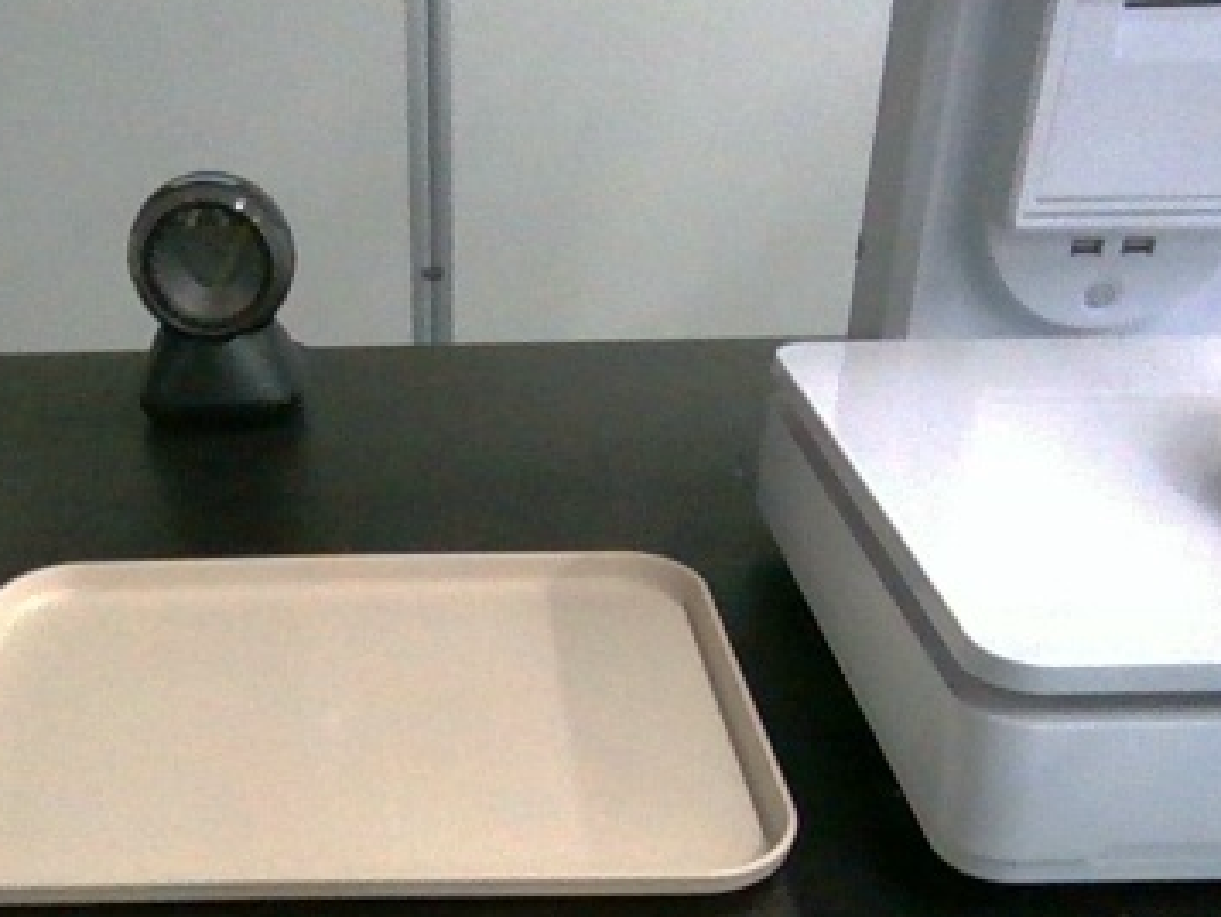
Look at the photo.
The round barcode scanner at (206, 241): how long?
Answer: 13.2 cm
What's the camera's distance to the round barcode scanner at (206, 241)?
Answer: 74.3 cm
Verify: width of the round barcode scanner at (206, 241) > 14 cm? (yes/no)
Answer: no
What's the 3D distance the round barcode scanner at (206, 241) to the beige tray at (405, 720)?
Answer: 35.6 cm
